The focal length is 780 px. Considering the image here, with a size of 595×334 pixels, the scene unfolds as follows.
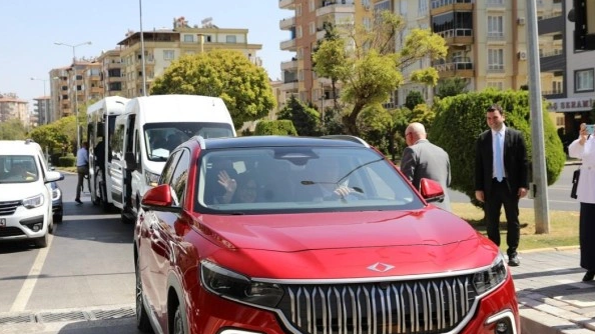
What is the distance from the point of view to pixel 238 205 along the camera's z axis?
516 cm

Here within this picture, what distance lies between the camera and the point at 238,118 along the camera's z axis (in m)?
73.9

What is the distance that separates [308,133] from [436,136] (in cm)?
5192

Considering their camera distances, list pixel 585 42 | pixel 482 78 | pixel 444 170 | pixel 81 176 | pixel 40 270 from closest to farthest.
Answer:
1. pixel 585 42
2. pixel 444 170
3. pixel 40 270
4. pixel 81 176
5. pixel 482 78

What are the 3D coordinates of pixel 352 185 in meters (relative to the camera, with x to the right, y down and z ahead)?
(0.39, 0.13, 5.52)

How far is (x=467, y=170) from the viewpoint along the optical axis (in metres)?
13.5

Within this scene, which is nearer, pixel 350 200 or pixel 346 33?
pixel 350 200

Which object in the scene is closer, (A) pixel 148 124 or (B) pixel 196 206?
(B) pixel 196 206

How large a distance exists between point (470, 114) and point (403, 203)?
8715mm

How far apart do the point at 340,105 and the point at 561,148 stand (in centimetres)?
4878

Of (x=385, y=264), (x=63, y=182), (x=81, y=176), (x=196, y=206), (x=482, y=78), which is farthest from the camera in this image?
(x=482, y=78)

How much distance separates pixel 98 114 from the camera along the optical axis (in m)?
22.0

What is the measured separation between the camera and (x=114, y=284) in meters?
9.54

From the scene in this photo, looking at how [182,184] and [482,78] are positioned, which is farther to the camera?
[482,78]

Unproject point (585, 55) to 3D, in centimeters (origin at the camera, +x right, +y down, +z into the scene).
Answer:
(1955, -758, 5261)

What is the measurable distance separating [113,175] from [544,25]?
46.1 meters

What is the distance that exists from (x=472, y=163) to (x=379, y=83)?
1145 inches

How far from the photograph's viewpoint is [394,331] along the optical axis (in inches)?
153

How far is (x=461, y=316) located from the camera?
13.2 feet

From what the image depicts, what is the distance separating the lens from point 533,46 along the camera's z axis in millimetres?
12638

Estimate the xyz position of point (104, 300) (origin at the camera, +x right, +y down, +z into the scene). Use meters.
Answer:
(-2.09, 1.45, 8.51)

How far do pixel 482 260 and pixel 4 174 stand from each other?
1156 cm

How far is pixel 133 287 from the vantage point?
366 inches
